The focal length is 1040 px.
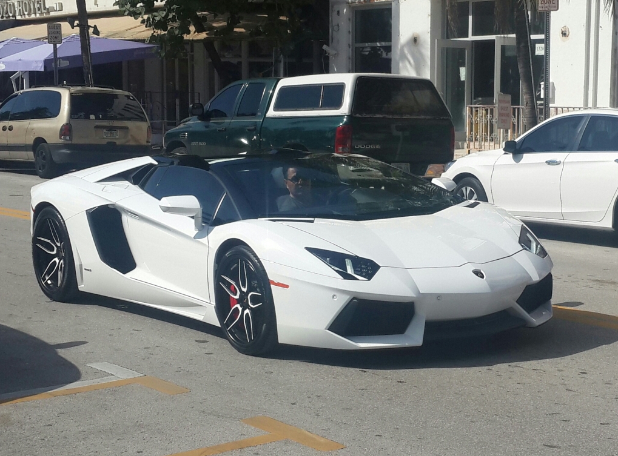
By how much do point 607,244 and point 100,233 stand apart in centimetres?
636

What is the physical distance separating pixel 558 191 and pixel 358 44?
15.2m

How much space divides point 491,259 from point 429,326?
2.10ft

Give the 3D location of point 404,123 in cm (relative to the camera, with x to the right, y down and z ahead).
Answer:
(133, -146, 1459)

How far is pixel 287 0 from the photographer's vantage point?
26086 millimetres

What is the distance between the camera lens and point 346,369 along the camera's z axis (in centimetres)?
622

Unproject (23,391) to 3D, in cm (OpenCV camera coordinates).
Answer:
(-162, 93, 590)

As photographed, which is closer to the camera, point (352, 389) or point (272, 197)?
point (352, 389)

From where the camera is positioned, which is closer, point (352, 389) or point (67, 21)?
point (352, 389)

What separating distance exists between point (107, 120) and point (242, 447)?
1595 centimetres

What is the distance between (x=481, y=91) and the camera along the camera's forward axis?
23.7 m

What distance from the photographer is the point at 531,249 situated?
6840 millimetres

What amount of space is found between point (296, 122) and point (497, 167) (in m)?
3.70

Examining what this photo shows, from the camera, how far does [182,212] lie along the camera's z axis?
272 inches

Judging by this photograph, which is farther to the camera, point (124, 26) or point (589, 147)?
point (124, 26)

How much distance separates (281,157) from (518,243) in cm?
187

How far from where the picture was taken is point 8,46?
28.1m

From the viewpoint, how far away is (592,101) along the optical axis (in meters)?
20.8

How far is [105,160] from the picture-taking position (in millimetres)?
20298

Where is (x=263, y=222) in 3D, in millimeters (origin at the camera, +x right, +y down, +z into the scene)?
(-288, -35, 6606)

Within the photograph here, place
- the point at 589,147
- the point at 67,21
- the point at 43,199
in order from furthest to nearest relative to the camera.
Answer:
the point at 67,21, the point at 589,147, the point at 43,199

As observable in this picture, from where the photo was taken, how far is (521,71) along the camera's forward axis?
1708 centimetres

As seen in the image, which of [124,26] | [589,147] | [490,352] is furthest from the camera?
[124,26]
